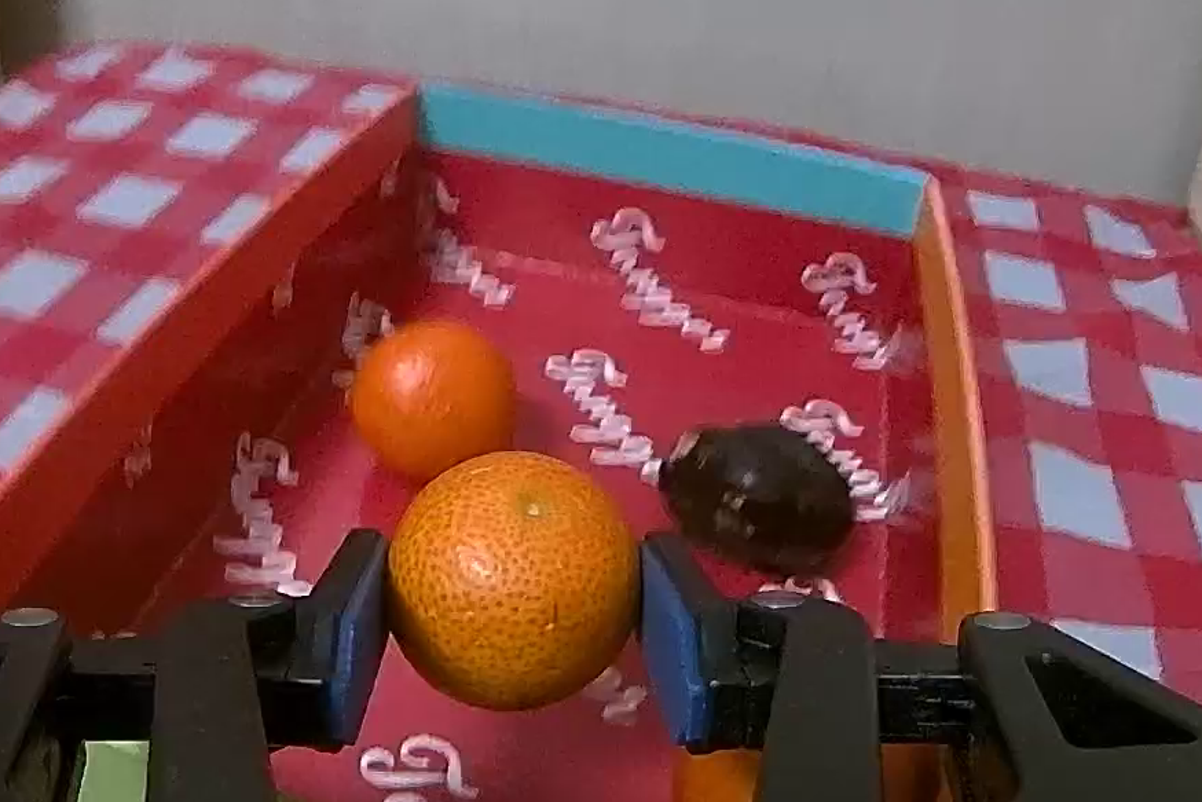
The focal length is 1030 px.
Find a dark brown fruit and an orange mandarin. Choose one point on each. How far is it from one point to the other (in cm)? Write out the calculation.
Dark brown fruit: pixel (758, 497), depth: about 21.2 cm
Orange mandarin: pixel (513, 577), depth: about 12.6 cm
Gap across the image: about 5.2 cm
Depth gap = 21.2 - 12.6 = 8.6 cm
Total distance = sqrt(gap across the image^2 + depth gap^2) = sqrt(5.2^2 + 8.6^2) = 10.0 cm
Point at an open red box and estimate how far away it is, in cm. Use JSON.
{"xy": [187, 350], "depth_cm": 22.1}
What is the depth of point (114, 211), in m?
0.370
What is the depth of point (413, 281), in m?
0.332
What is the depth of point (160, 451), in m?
0.215
